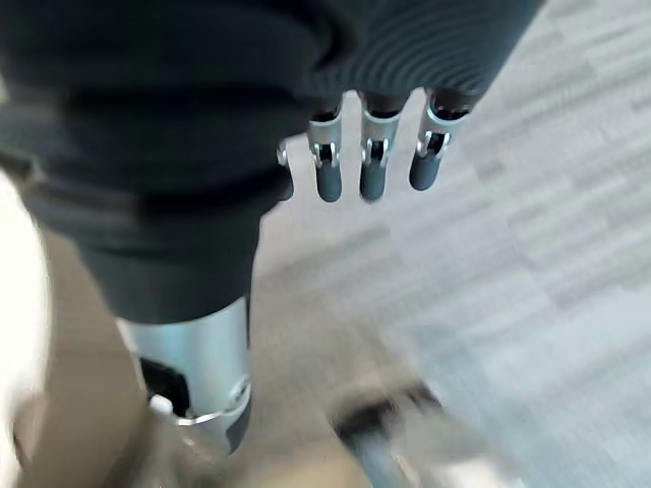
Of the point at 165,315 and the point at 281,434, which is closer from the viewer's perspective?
the point at 165,315

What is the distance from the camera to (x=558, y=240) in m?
0.622

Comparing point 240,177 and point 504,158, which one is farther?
point 504,158

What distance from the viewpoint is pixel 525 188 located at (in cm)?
65.5

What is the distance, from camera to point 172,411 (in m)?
0.112

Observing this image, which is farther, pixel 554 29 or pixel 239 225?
pixel 554 29

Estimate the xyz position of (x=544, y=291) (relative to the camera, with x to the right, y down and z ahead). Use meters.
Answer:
(0.431, 0.059, 0.600)

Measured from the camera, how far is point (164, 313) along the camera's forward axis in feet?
0.238

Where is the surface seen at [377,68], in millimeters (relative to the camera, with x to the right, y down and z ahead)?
(13, -36, 62)

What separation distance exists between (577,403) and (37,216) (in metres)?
0.736

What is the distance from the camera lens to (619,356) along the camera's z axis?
554mm

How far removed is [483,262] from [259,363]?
478 millimetres

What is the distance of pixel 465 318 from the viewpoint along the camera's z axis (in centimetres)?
60.3

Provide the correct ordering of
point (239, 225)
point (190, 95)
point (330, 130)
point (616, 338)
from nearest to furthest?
point (190, 95)
point (239, 225)
point (330, 130)
point (616, 338)

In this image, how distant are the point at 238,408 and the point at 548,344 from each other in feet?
2.094

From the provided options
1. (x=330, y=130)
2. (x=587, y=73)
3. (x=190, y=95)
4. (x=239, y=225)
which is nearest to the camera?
(x=190, y=95)

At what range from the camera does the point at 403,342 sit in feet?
1.988

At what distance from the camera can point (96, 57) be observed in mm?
39

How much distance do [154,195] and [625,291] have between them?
79.9 cm

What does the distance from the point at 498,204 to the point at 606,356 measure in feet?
1.056

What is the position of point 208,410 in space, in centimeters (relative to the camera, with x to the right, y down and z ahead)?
(-3.7, 5.4, 11.5)

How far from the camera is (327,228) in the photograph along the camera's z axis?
691 mm

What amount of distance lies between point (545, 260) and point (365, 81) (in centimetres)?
69.9
